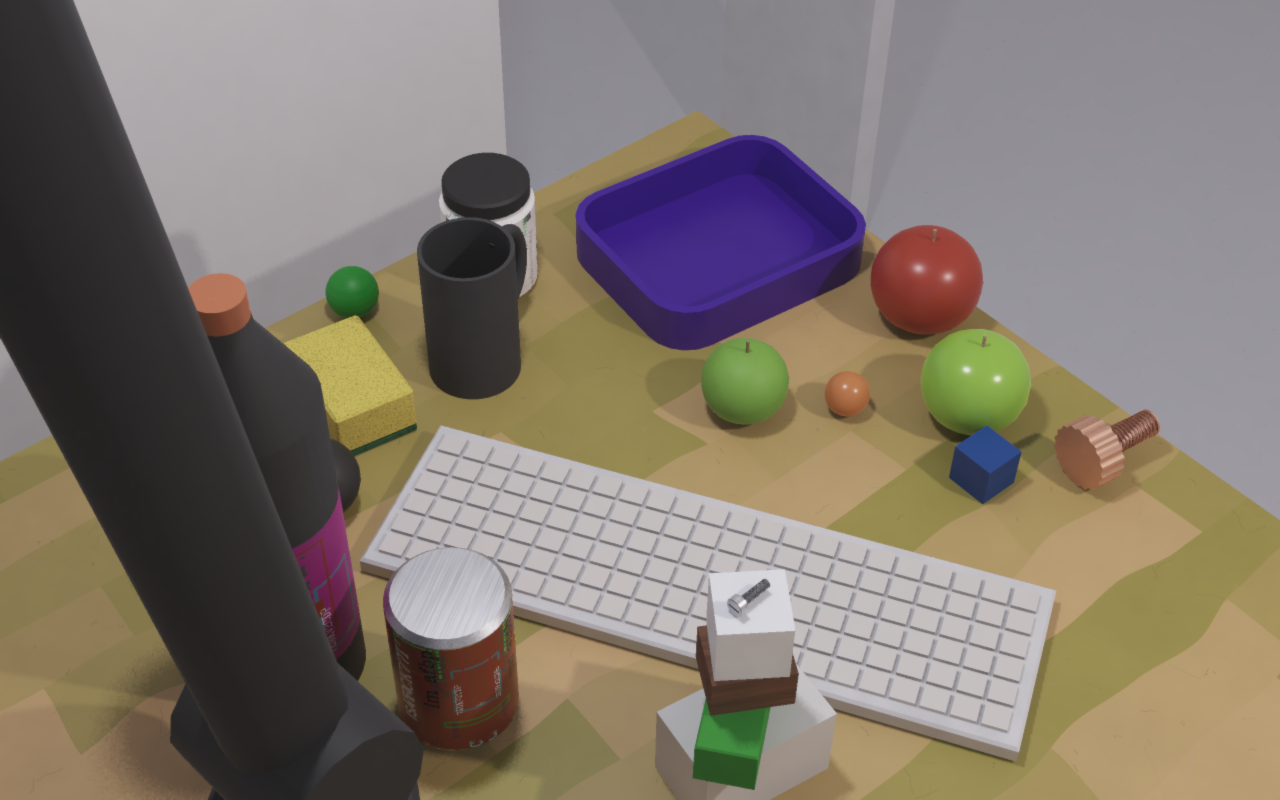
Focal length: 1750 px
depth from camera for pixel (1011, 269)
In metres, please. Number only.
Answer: 2.72
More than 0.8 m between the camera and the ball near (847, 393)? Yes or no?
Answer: yes
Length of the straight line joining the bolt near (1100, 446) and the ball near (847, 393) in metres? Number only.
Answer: 0.18
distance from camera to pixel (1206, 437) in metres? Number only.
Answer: 2.48
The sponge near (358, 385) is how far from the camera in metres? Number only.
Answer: 1.22
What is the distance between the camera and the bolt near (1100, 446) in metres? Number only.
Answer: 1.18
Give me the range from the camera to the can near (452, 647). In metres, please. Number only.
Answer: 0.98
